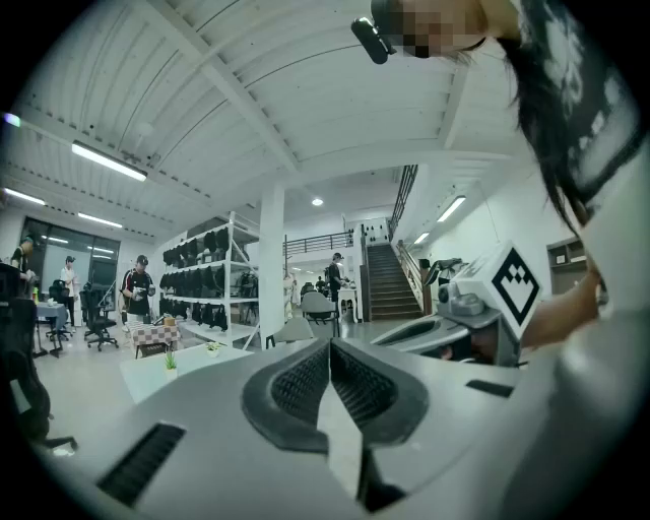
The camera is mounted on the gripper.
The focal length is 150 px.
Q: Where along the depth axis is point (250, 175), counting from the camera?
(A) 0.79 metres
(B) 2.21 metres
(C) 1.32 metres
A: B
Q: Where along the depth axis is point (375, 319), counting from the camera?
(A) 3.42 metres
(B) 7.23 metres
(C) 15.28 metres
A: A
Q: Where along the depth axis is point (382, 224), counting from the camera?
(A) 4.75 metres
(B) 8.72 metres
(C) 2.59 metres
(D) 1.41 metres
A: A
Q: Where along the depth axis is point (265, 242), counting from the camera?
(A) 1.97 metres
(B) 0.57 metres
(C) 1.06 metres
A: A
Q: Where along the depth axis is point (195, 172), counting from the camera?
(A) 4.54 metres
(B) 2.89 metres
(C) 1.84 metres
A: C
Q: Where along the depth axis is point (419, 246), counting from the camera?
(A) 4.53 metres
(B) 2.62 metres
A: A
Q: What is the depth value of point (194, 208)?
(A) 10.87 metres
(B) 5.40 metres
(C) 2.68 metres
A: C
